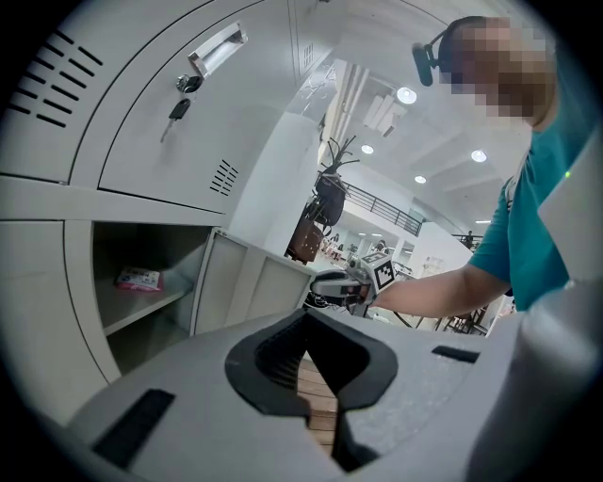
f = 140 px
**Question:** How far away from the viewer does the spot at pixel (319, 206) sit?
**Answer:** 1.2m or so.

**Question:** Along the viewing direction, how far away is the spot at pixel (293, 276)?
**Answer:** Roughly 0.3m from the viewpoint.

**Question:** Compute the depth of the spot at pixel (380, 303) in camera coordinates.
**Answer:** Looks like 0.3m.

